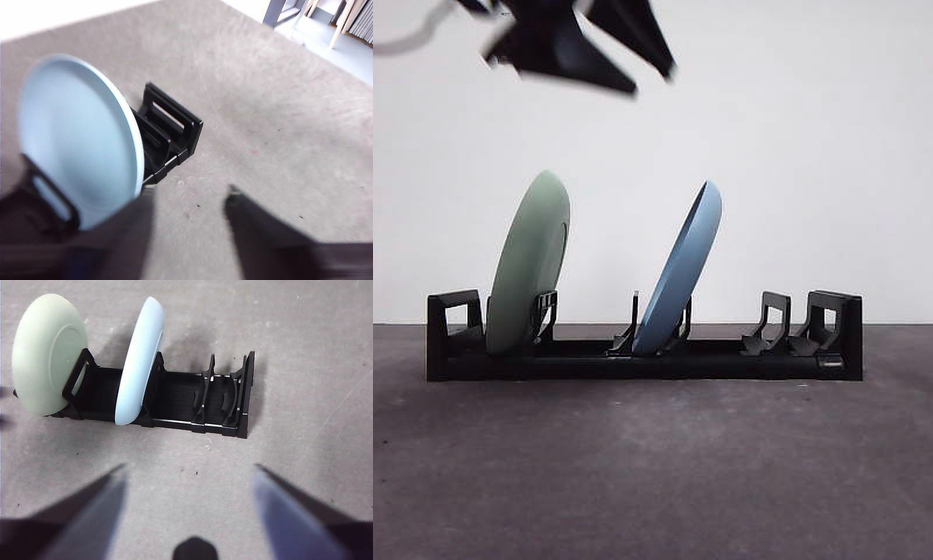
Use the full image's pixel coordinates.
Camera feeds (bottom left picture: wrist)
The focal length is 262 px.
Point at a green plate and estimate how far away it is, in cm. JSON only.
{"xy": [50, 353], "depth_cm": 38.2}
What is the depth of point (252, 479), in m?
0.403
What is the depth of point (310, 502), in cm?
9.2
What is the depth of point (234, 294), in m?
0.610
